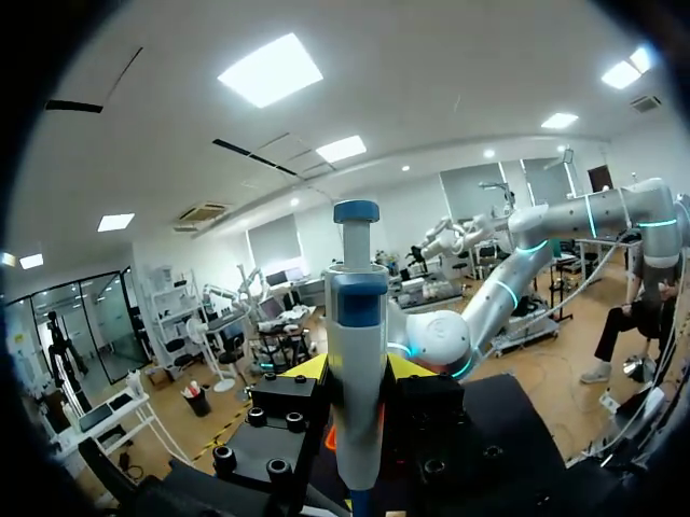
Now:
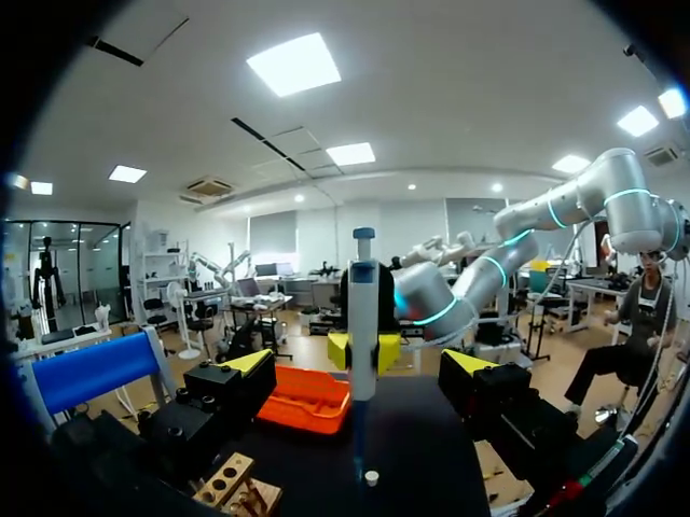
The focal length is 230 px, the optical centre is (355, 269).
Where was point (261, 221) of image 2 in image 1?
[260, 231]
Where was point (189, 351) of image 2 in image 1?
[223, 382]
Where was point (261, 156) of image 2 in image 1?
[250, 171]
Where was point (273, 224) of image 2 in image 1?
[272, 232]
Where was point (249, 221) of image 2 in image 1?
[247, 234]
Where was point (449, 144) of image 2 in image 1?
[438, 122]
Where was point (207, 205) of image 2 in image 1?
[203, 229]
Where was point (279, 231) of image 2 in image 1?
[280, 237]
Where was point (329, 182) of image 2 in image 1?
[322, 180]
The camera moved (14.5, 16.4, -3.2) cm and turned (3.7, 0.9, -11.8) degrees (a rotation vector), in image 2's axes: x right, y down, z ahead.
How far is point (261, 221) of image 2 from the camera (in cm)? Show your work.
Match in image 1: (260, 231)
Lens distortion: too large to triangulate
Depth ≈ 592.3 cm
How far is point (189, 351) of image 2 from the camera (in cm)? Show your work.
Match in image 1: (223, 382)
Lens distortion: too large to triangulate
Depth ≈ 234.0 cm
